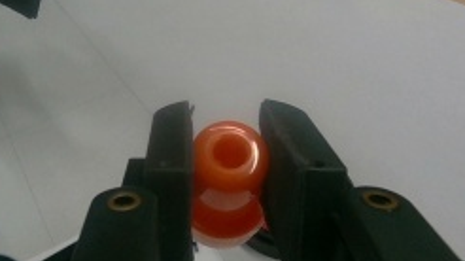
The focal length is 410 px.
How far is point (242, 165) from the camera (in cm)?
9.1
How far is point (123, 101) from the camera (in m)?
0.305
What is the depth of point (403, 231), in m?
0.061
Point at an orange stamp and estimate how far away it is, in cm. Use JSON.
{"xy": [227, 180], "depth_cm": 8.9}
